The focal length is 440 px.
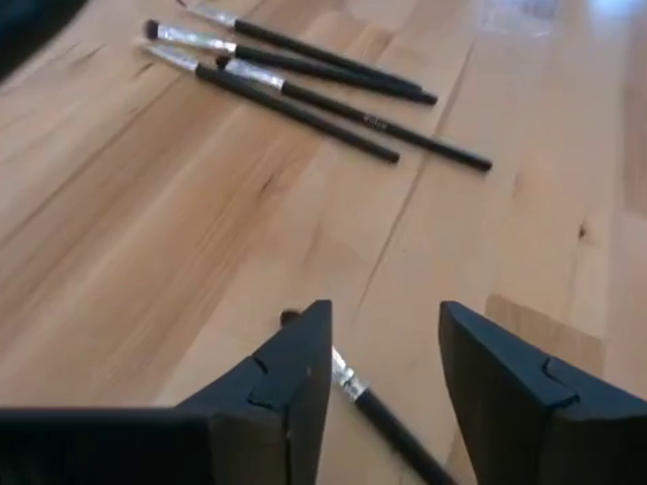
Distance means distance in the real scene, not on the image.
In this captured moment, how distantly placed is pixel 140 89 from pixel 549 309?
19.9cm

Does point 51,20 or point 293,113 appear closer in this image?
point 293,113

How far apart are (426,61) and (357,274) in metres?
0.145

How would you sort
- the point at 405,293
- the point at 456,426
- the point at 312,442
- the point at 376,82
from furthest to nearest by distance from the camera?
1. the point at 376,82
2. the point at 405,293
3. the point at 456,426
4. the point at 312,442

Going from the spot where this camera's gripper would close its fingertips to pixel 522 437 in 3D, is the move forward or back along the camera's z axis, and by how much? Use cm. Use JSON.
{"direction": "back", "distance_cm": 4.4}

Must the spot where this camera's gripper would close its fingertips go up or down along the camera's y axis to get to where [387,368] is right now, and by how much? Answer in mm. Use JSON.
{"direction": "down", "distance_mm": 22}

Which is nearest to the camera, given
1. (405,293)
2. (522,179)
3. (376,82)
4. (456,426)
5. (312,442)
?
(312,442)

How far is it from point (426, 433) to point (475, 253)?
7.3 centimetres

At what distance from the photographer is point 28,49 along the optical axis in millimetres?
210

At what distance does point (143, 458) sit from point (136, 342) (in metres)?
0.112

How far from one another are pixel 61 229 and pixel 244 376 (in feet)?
0.408

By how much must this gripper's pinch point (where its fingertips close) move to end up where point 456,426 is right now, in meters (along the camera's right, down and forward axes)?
(0.025, 0.038, 0.026)

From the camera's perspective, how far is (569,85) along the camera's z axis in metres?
0.245

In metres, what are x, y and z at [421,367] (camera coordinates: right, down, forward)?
(0.033, 0.042, 0.144)

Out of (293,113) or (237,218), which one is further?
(293,113)

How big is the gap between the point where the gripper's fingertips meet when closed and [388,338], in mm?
43

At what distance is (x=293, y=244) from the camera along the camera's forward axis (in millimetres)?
166

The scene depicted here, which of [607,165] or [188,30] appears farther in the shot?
[188,30]

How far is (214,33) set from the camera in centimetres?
23.4

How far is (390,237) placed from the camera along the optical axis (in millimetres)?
172

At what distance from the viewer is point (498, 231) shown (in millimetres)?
180

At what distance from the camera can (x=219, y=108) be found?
202 millimetres

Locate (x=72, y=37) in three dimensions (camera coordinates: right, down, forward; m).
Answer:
(-0.122, -0.100, 0.218)

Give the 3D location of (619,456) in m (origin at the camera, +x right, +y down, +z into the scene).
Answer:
(0.032, 0.023, 0.044)

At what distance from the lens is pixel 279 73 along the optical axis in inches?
8.69

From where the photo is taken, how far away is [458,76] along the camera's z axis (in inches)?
9.33

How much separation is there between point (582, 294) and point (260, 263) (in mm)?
126
